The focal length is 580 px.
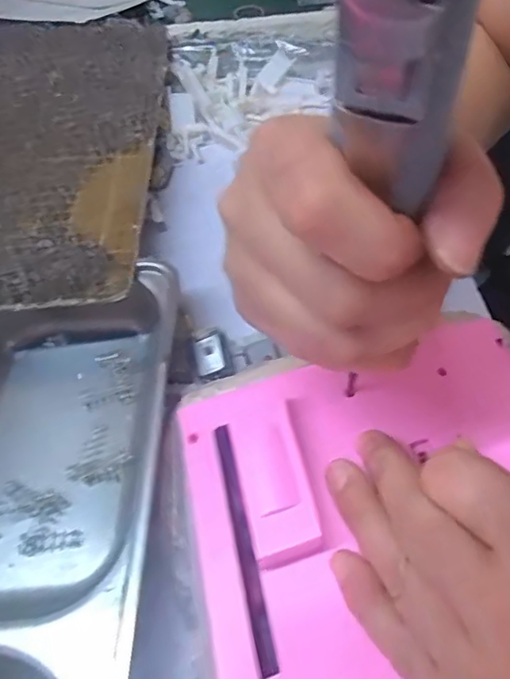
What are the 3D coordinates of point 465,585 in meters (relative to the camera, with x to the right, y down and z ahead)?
(0.065, 0.072, 0.187)

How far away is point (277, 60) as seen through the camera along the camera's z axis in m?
0.469

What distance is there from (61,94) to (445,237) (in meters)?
0.372

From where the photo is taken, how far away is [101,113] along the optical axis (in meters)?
0.411

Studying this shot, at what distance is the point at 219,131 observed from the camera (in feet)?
1.399

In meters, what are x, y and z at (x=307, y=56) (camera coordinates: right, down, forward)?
(0.044, -0.249, 0.471)

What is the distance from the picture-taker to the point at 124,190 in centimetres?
36.8

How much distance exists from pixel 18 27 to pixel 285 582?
476 millimetres

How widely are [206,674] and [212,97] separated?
0.373 metres

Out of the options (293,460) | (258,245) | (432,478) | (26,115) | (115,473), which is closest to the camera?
(258,245)

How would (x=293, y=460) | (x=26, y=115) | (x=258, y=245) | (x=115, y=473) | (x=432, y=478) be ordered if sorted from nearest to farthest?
(x=258, y=245) < (x=432, y=478) < (x=293, y=460) < (x=115, y=473) < (x=26, y=115)

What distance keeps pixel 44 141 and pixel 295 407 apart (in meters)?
0.265

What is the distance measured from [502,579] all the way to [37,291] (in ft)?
0.844

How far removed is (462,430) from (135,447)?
6.45 inches

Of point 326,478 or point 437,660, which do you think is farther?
point 326,478

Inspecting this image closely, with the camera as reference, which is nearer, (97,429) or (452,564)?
(452,564)

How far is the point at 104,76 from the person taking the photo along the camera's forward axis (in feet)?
1.434

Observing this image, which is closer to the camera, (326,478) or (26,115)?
(326,478)

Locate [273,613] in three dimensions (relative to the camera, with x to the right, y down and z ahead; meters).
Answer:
(0.009, 0.092, 0.231)

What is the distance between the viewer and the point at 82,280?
330 mm

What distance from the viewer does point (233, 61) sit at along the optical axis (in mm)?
480

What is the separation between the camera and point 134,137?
397mm

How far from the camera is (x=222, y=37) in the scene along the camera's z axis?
0.493m
